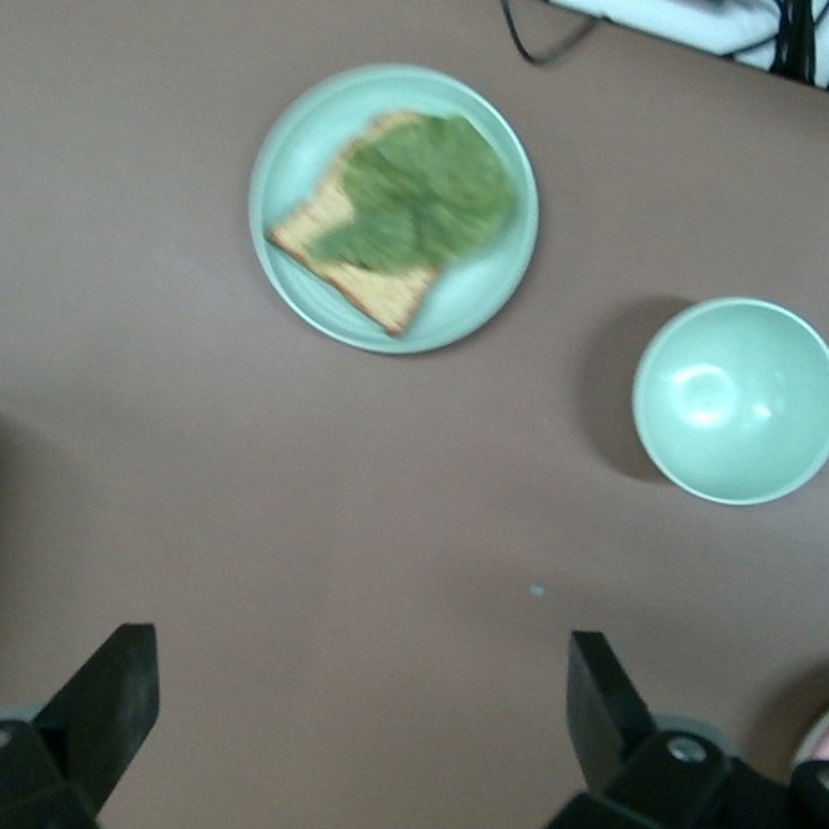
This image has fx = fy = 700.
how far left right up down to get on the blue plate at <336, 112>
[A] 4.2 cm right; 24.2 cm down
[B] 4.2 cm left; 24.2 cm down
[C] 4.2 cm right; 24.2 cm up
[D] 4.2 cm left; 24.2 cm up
[D] 4.2 cm left; 24.2 cm up
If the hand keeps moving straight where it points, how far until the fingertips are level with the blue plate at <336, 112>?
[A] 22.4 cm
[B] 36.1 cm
[B] 36.1 cm
